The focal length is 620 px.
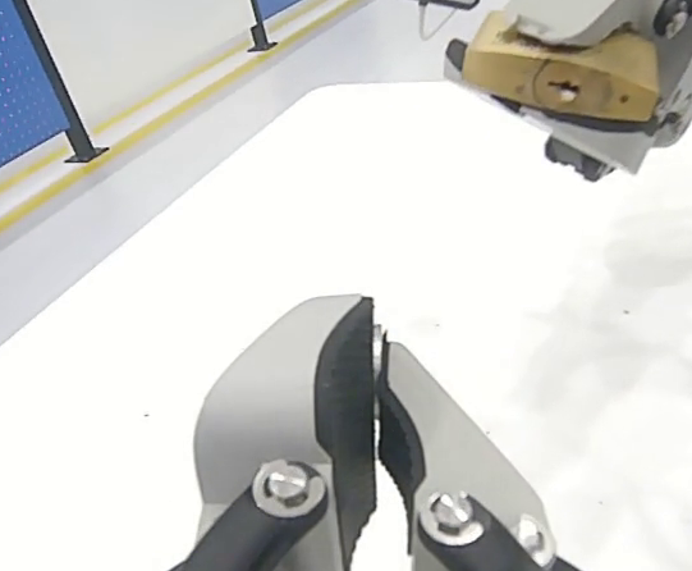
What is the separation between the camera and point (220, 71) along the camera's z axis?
331.5 cm

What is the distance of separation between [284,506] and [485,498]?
0.097ft

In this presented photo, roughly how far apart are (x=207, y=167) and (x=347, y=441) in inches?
93.69

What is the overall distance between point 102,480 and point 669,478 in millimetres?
290

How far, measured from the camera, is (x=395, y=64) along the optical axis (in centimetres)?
304.8

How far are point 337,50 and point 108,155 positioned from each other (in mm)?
1383

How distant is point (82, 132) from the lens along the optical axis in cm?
260.6

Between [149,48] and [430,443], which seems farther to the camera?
[149,48]

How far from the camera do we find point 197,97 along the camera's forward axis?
3030 millimetres

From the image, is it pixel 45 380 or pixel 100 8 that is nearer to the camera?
pixel 45 380

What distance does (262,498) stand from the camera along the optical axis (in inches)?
3.28

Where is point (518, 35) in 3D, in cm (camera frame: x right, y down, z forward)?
(5.1, -7.4, 18.5)

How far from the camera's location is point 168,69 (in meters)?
3.05

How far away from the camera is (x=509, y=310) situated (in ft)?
1.26

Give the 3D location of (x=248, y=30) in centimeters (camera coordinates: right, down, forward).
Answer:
(-52.5, -138.5, 352.5)

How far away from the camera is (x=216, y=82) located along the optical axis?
3162 millimetres

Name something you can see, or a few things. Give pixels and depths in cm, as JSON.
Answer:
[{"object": "padlock", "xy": [572, 81], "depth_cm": 17.7}]
